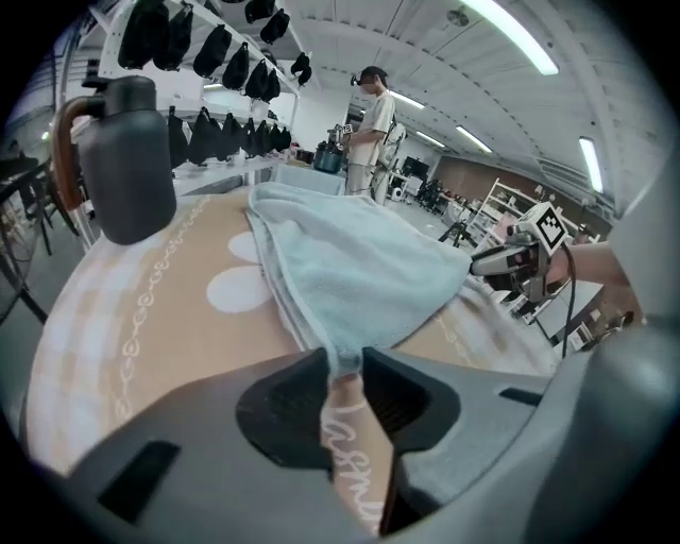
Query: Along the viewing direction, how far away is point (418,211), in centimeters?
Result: 436
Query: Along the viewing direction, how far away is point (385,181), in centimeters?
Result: 138
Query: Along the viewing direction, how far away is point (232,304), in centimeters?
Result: 12
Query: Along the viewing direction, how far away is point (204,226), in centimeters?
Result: 19
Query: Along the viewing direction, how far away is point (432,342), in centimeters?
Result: 14
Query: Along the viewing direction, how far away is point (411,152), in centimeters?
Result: 512
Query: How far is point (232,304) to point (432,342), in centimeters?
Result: 20
